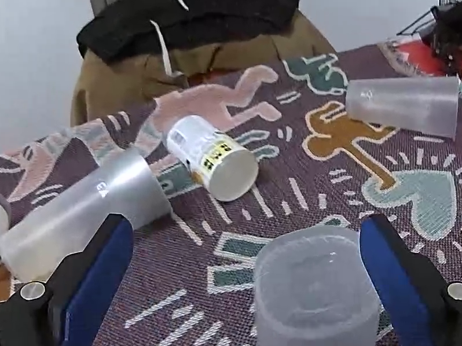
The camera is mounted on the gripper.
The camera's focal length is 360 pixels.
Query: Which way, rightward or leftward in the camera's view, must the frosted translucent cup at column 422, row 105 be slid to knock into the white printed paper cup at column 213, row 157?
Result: Leftward.
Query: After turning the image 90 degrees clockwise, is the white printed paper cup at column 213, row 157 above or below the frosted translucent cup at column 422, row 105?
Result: Above.
